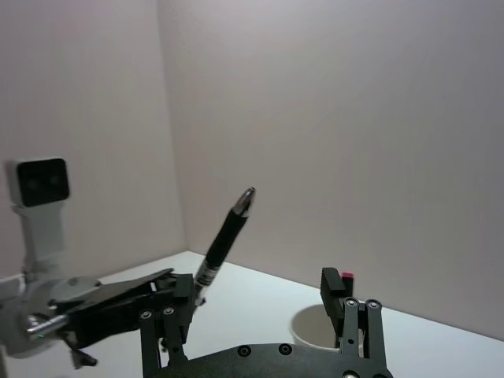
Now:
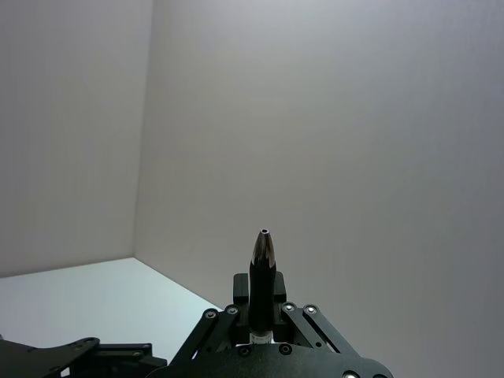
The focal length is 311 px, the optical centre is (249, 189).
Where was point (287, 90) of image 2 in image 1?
[290, 60]
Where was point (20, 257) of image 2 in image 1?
[95, 263]
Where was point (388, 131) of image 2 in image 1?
[390, 70]
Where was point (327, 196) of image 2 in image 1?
[348, 146]
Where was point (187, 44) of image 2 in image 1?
[194, 46]
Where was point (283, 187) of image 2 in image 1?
[306, 150]
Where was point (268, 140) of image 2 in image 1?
[284, 111]
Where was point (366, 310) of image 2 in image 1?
[405, 242]
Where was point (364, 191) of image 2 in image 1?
[379, 133]
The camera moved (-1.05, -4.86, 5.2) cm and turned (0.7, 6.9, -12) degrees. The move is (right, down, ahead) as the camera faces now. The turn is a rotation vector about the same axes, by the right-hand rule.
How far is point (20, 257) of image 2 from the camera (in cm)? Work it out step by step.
Match in image 1: (95, 263)
Lens distortion: small
Corrected for the turn = (95, 263) rotated by (-0.7, -6.9, 12) degrees = (31, 232)
Disparity in y = 232 - 257 = -25 px
Pixels from centre = 232 - 189 = 43 px
Depth = (focal length * move down - pixels from centre * move ahead) / disparity = (311 * (-4.86) - 43 * 5.2) / (-25) = (-1511.46 - 223.6) / (-25) = -1735.06 / (-25) = 69.4 cm
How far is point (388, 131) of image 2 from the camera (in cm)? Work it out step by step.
Match in image 1: (390, 70)
Lens distortion: small
Corrected for the turn = (390, 70) rotated by (-0.7, -6.9, 12) degrees = (366, 106)
Disparity in y = 106 - 131 = -25 px
Pixels from centre = 106 - 189 = -83 px
Depth = (focal length * move down - pixels from centre * move ahead) / disparity = (311 * (-4.86) - (-83) * 5.2) / (-25) = (-1511.46 - (-431.6)) / (-25) = -1079.86 / (-25) = 43.2 cm
